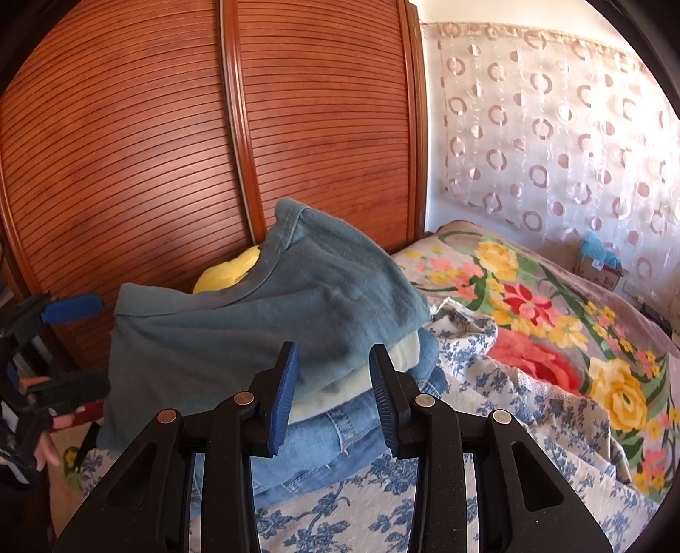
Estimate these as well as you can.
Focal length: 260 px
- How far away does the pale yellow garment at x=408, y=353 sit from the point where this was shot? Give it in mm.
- About 158 millimeters
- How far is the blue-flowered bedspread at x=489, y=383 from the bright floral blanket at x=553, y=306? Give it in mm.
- About 502 millimeters
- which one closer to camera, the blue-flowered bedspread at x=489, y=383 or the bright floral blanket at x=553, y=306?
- The blue-flowered bedspread
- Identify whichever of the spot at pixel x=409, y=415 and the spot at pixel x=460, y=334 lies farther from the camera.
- The spot at pixel x=460, y=334
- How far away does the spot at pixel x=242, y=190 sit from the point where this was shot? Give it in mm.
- About 625 millimeters
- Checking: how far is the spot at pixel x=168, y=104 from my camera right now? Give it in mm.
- About 424 millimeters
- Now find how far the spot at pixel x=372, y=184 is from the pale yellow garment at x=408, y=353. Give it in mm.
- About 848 millimeters
